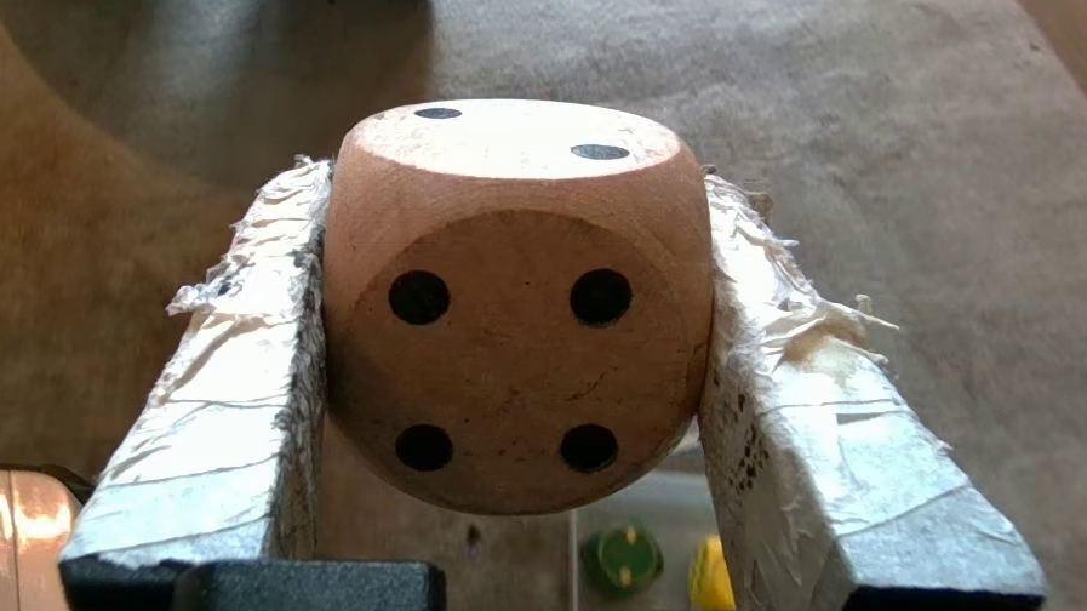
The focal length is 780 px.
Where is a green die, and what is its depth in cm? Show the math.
Pixel: (623, 558)
Edges: (588, 574), (658, 546)
Size in pixels = sqrt((658 - 588)^2 + (574 - 546)^2) = 75 px
Actual size: about 5.9 cm
Distance = focal length * actual size / size in pixels = 780 * 5.9 / 75 = 61.4 cm
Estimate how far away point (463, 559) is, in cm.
65.5
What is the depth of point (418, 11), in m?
0.929
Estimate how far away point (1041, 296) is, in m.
0.767
